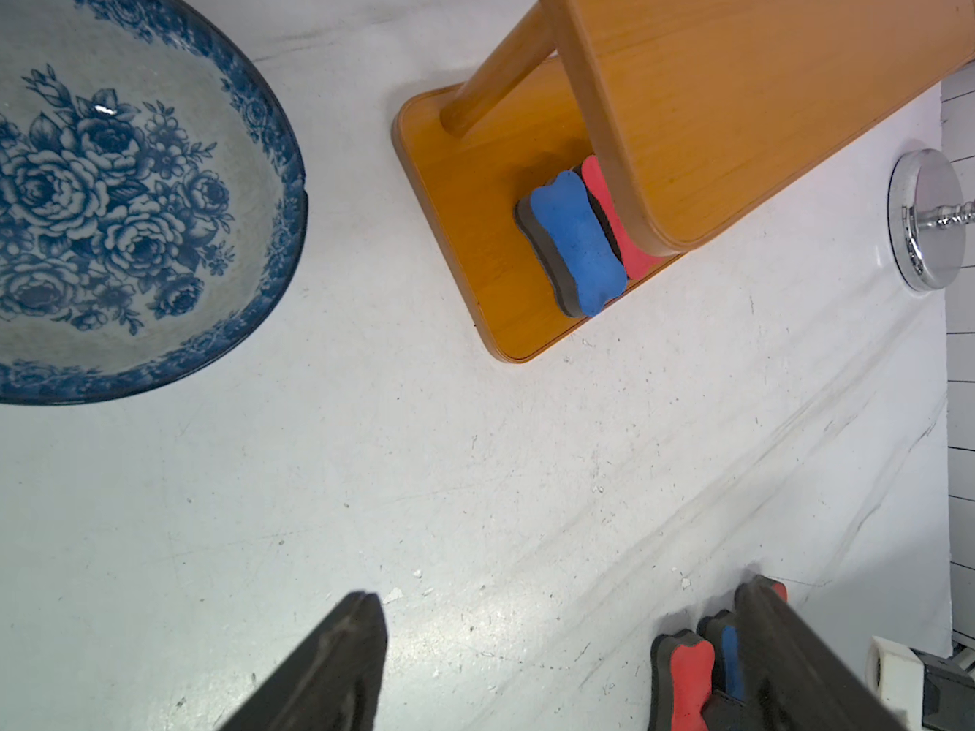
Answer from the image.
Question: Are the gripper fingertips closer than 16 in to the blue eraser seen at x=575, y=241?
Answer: yes

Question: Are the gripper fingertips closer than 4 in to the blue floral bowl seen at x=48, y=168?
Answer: no

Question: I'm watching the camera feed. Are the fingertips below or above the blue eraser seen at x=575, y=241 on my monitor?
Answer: below

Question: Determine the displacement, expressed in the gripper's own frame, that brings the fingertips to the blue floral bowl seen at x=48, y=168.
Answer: 6.6 in left, then 2.3 in up, then 4.3 in forward

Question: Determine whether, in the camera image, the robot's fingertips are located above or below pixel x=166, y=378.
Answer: below

